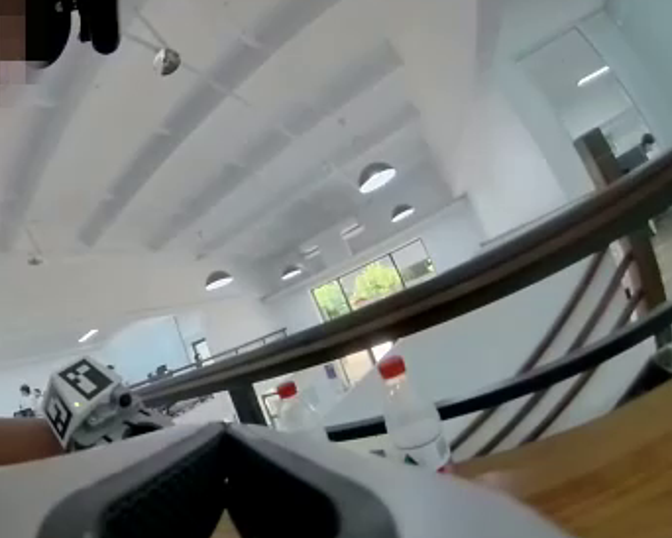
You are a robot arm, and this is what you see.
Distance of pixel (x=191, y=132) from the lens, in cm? about 310.3 centimetres
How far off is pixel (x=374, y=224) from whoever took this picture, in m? about 7.219 metres
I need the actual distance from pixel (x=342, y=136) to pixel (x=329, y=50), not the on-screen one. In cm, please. about 175.2 centimetres
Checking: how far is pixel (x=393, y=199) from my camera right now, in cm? about 691.4 centimetres
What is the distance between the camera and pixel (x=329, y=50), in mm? about 3231 millimetres
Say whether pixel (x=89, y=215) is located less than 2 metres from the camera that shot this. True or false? false
